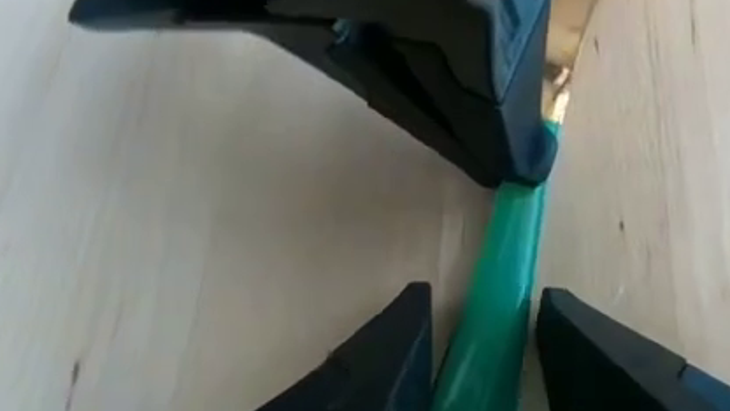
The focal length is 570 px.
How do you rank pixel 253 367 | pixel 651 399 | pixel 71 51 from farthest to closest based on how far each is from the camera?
pixel 71 51
pixel 253 367
pixel 651 399

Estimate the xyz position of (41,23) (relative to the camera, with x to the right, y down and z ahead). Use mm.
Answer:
(-71, -40, 131)

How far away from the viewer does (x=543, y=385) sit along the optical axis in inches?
4.12

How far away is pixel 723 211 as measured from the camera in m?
0.10

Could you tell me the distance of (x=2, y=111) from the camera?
0.12 metres

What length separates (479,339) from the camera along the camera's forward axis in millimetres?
103

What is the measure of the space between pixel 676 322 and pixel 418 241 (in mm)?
49

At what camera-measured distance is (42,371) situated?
10.5 cm

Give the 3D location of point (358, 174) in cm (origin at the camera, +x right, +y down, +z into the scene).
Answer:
(-0.1, -0.6, 11.3)

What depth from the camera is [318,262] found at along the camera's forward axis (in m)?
0.11

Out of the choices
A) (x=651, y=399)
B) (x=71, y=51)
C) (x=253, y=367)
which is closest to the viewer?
(x=651, y=399)

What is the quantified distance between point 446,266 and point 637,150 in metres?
0.04

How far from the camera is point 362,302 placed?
4.10 inches

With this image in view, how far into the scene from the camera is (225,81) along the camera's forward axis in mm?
122

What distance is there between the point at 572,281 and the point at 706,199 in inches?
1.23

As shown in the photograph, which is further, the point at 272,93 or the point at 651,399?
the point at 272,93

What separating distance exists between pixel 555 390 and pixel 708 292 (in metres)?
0.04

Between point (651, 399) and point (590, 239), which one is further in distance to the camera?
point (590, 239)

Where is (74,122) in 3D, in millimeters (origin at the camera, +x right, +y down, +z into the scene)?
(-59, -17, 122)

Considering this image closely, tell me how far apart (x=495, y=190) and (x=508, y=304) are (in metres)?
0.02

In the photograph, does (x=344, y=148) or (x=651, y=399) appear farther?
(x=344, y=148)

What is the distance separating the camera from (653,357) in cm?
6.9
